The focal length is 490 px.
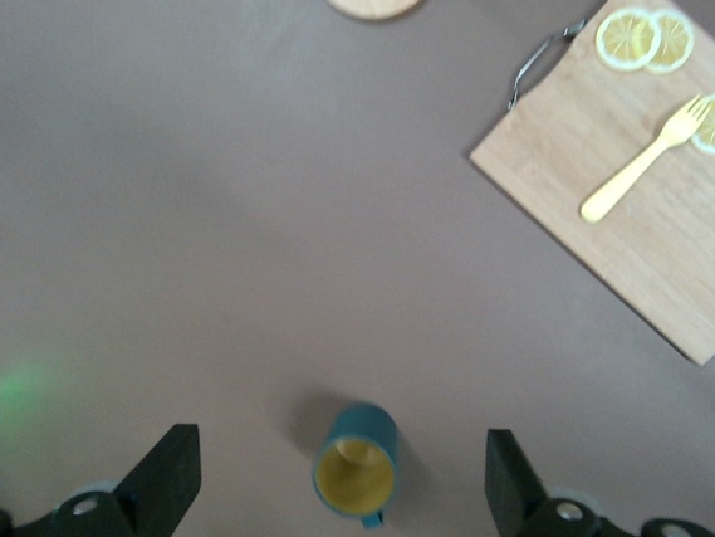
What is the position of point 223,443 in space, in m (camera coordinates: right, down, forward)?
(-0.159, 0.207, 0.579)

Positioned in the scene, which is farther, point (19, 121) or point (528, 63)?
point (19, 121)

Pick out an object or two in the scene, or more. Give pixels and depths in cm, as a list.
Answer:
- cup (357,459): 55.3 cm

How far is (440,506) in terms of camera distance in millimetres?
557

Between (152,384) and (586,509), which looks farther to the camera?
(152,384)

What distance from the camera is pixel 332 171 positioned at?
1.750 ft

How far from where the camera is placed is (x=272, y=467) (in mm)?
575

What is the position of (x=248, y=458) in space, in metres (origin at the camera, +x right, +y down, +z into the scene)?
(-0.129, 0.224, 0.577)

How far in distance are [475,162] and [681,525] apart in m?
0.441

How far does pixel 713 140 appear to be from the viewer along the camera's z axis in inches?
18.41

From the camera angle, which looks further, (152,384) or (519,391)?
(152,384)

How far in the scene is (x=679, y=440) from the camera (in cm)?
51.7

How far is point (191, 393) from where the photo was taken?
0.577 metres

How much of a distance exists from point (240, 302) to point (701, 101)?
0.523 meters

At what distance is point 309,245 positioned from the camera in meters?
0.544

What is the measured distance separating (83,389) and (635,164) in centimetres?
66.8

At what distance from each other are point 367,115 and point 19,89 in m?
0.401

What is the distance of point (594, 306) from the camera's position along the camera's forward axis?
20.22 inches
